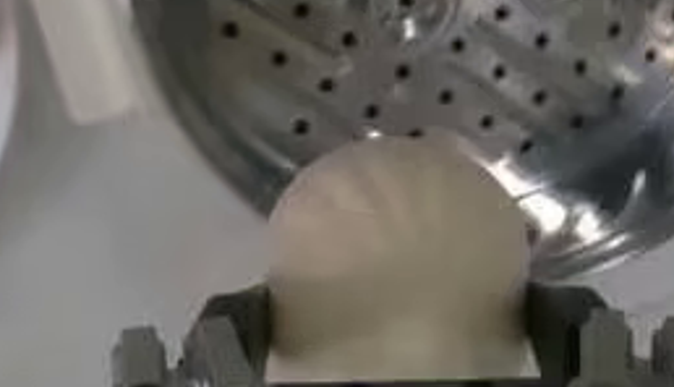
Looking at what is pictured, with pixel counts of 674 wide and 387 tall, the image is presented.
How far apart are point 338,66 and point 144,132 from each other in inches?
7.40

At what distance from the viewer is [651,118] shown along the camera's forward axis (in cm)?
39.3

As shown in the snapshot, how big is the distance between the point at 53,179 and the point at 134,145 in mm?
52

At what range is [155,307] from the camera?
0.573 metres

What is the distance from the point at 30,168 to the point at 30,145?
1.5 cm

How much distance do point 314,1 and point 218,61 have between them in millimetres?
49

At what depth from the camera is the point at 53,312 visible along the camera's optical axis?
0.561 metres

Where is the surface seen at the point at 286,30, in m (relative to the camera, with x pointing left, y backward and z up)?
(0.022, -0.373, 0.072)

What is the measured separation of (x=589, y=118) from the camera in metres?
0.408

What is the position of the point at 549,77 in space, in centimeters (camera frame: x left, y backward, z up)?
(-10.1, -40.0, 5.5)

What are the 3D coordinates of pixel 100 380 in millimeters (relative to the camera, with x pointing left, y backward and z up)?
(154, -585, -121)

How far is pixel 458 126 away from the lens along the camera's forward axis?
1.314 ft

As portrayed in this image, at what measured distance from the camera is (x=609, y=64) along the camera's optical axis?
40.6cm

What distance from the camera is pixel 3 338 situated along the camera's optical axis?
0.562 meters

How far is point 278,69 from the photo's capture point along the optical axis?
380 mm

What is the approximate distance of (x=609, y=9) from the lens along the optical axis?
392 millimetres
